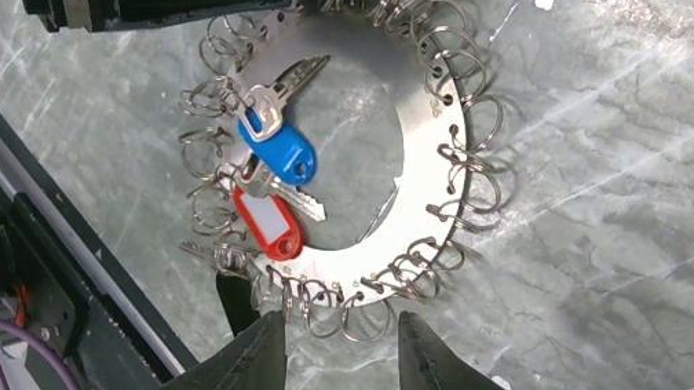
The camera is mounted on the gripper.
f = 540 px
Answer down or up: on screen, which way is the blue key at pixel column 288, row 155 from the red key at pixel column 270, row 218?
Up

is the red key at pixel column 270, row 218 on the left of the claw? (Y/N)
Y

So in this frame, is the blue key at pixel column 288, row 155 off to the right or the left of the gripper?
Left

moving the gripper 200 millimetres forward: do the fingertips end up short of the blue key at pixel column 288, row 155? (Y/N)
N

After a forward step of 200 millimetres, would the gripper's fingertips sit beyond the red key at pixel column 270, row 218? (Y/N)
Y

